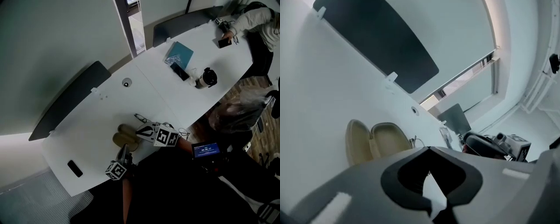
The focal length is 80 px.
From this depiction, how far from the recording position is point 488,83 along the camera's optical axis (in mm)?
939

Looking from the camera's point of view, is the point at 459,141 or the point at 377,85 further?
the point at 459,141

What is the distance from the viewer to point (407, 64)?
394 millimetres

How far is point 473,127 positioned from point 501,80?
0.974 m

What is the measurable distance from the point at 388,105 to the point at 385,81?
15.6 centimetres

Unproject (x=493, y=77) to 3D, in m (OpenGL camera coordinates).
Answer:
(1.044, 0.501, -0.853)

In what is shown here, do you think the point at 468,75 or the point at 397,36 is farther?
the point at 468,75

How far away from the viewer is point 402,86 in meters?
0.484

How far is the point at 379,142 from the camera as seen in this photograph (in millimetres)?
191

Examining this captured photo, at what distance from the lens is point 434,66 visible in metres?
0.419

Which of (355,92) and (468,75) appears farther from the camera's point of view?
(468,75)

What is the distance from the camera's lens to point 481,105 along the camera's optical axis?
1222 millimetres

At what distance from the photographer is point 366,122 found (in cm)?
21.0

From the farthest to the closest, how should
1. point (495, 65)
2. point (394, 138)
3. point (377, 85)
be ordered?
point (495, 65) → point (377, 85) → point (394, 138)

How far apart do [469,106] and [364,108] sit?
1428 millimetres

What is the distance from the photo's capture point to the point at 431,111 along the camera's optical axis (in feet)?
3.417

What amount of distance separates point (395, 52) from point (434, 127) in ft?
1.763

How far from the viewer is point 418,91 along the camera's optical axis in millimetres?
780

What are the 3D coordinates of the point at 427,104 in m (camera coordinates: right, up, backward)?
(0.093, 0.091, -1.004)

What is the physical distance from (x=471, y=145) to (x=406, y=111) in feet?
1.104

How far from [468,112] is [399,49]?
1.420 metres

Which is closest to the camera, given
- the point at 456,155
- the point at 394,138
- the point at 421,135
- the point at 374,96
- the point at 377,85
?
the point at 456,155

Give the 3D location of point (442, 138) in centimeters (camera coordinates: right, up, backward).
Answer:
(16.2, -20.3, -59.4)
